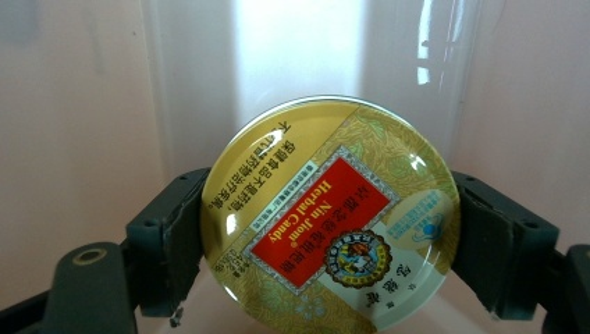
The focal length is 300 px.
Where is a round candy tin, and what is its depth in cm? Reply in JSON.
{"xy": [330, 208], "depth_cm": 7.1}
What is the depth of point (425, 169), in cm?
6.9
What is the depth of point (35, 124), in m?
0.141
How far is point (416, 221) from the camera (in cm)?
7.2
